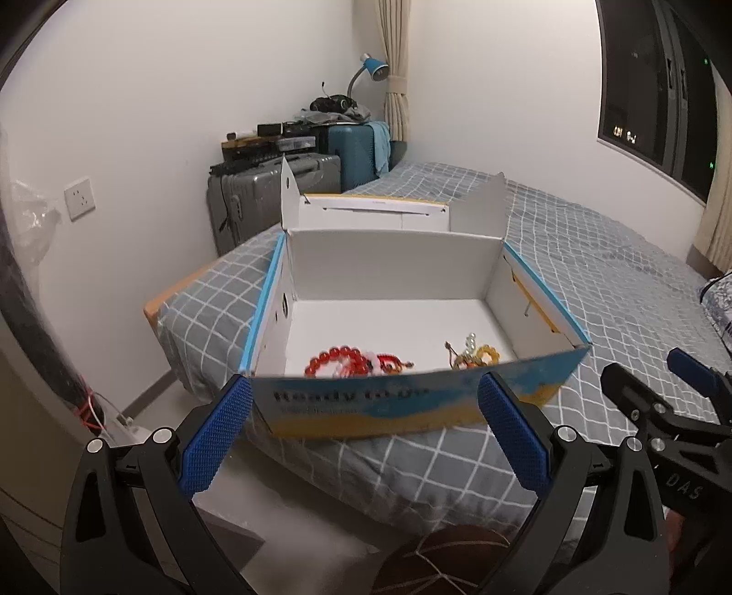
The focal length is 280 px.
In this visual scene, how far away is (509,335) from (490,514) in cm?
26.2

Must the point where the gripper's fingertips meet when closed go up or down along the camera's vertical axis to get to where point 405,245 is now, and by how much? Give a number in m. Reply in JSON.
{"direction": "up", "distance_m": 0.113}

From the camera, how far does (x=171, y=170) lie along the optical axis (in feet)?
2.111

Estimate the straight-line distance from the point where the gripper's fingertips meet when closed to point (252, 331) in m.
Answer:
0.129

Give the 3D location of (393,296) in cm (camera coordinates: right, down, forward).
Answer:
(4.6, -0.6, 44.3)

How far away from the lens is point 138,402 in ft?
2.402

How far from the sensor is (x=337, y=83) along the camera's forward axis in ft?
3.493

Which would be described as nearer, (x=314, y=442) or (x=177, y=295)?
(x=314, y=442)

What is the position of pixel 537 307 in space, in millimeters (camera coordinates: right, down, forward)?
(227, 9, 320)

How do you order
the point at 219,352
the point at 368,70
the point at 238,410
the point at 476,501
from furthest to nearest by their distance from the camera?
the point at 368,70, the point at 219,352, the point at 476,501, the point at 238,410

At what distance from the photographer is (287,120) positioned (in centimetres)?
94.9

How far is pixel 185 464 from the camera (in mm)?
56

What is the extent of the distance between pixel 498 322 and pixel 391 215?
32.7cm

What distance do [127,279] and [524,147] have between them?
64.99 inches

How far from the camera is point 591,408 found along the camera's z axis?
0.282 meters

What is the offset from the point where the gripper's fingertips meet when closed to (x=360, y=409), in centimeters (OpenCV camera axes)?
(-0.3, 5.8, 9.6)

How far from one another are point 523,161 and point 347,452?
1.369 metres

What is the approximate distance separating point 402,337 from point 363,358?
0.083 meters

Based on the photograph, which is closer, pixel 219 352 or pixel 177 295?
pixel 219 352

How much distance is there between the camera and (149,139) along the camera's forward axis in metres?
0.531

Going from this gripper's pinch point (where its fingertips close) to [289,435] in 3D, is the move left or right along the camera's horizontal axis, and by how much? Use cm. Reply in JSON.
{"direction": "left", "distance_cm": 7.5}

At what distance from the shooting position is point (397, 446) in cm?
26.7

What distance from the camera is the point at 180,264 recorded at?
31.41 inches

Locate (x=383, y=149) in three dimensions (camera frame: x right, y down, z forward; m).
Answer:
(0.087, -0.689, 1.153)

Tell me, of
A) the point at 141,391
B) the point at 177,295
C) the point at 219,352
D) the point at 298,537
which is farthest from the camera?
the point at 141,391

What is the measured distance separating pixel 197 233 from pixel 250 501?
0.868m

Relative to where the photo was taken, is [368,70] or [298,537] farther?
[368,70]
